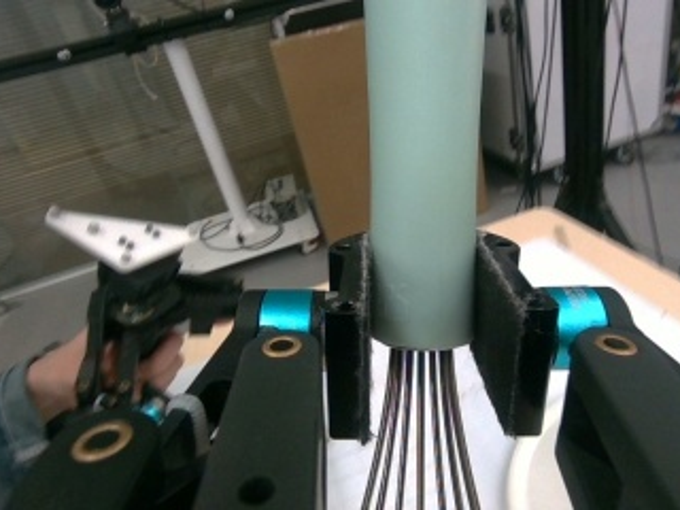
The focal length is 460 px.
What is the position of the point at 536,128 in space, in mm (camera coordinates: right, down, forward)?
(588, -378, 1337)

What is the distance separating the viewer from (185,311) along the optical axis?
365mm

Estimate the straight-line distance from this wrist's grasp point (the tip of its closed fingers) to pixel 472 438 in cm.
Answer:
29.8

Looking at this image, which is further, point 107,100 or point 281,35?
point 107,100

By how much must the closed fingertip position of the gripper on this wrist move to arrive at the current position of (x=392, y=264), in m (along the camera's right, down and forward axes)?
(-0.006, -0.004, -0.019)

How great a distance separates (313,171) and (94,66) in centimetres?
126.2

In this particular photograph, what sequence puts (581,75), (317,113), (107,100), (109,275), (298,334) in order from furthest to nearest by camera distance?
(107,100)
(317,113)
(581,75)
(109,275)
(298,334)

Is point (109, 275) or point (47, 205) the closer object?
point (109, 275)

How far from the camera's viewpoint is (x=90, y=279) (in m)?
2.53

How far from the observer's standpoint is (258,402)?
2.22 inches

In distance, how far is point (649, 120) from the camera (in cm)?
203.9

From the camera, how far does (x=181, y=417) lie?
0.207 feet

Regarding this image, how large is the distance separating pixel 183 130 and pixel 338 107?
1068mm

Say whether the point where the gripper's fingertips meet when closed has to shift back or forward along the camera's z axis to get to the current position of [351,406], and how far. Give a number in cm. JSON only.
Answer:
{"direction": "back", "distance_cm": 3.5}

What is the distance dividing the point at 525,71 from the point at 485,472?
1.38m

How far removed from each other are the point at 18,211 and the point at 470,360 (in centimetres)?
273.3

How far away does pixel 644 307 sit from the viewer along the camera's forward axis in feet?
1.40

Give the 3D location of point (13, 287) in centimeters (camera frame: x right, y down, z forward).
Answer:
(-178.3, 18.1, 265.0)

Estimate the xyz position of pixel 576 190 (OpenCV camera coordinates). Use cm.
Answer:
(70.7, -19.3, 132.6)

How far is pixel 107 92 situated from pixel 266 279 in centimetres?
125.4

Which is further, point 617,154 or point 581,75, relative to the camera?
point 617,154

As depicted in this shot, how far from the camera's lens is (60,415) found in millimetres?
386

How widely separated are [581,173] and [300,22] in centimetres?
116.2

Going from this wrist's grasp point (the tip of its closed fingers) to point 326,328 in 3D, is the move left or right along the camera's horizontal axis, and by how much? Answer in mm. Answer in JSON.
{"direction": "left", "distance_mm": 19}

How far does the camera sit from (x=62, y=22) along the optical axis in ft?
6.93

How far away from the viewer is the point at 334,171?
1871 millimetres

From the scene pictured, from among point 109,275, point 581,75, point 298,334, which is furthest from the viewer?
point 581,75
